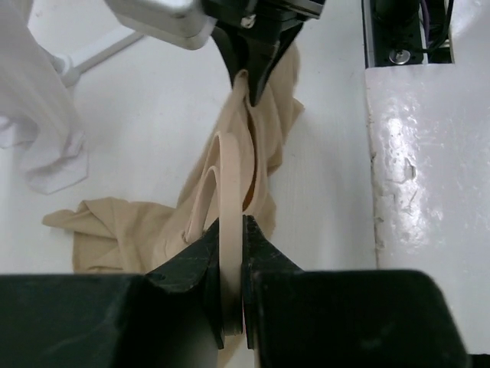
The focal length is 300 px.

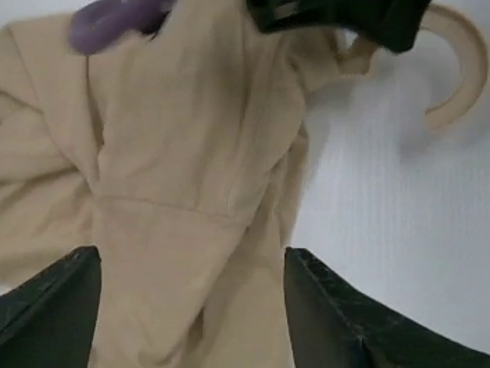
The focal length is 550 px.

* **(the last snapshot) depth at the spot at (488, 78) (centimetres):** 32.1
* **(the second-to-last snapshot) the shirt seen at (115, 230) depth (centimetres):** 47.0
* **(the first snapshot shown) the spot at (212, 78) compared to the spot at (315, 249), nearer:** spot at (315, 249)
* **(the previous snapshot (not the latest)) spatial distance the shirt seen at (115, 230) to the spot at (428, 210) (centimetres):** 46.4
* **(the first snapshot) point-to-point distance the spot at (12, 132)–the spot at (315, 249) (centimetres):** 61.1
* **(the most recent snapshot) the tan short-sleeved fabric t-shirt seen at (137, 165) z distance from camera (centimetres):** 38.1
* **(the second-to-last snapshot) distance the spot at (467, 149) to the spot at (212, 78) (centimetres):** 41.4
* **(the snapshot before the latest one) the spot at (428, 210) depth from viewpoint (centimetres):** 41.3
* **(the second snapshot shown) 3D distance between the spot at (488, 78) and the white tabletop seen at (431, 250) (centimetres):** 10.5
